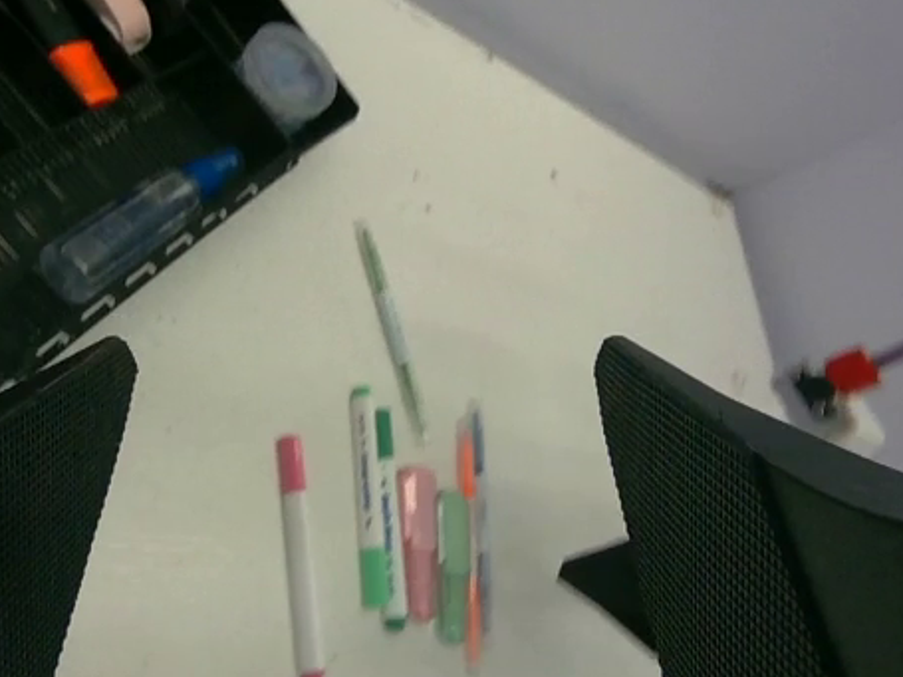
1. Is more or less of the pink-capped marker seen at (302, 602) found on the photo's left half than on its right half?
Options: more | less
more
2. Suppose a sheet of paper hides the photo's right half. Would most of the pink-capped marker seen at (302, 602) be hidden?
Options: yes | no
no
